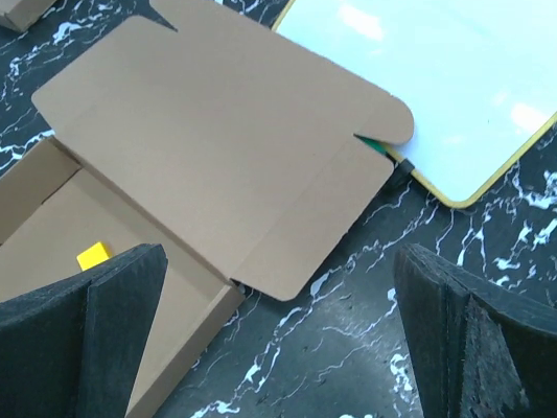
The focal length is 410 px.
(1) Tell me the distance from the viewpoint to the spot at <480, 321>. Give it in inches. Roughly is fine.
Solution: 3 in
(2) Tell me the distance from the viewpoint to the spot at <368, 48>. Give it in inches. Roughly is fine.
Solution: 16 in
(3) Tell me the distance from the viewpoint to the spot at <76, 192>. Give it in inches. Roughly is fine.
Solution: 19 in
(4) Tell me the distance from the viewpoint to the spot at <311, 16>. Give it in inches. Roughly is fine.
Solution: 18 in
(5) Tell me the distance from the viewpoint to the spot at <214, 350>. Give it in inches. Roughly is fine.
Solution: 15 in
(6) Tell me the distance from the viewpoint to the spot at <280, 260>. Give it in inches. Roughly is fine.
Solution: 14 in
